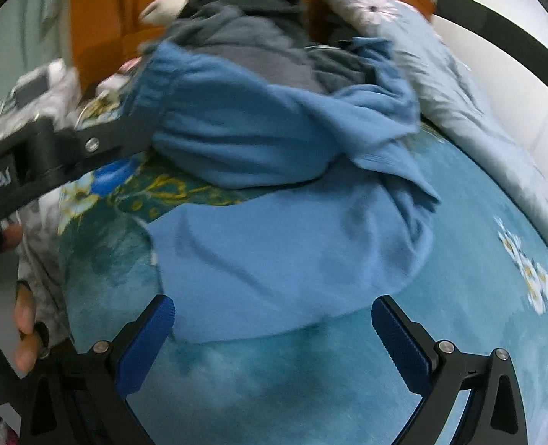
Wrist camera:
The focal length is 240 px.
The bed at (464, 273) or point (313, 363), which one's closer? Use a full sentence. Of point (313, 363) and the bed at (464, 273), the camera is closer to point (313, 363).
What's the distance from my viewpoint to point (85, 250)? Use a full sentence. The distance from the camera to point (85, 250) is 13.1 centimetres.
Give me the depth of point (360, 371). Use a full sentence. The distance from the camera to point (360, 371) comes out to 11.8 centimetres.
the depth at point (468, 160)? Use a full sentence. The distance from the camera to point (468, 160) comes out to 36.4 centimetres.
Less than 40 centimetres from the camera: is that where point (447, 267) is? Yes
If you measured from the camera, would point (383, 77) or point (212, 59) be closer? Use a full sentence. Between point (212, 59) and point (383, 77), the nearer to the camera turns out to be point (212, 59).
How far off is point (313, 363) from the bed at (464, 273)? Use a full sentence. A straight line from the bed at (464, 273) to point (313, 363) would be 18.6 centimetres long.
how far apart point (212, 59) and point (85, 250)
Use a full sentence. The direct distance between point (212, 59) and point (85, 250) works out to 15.5 centimetres.
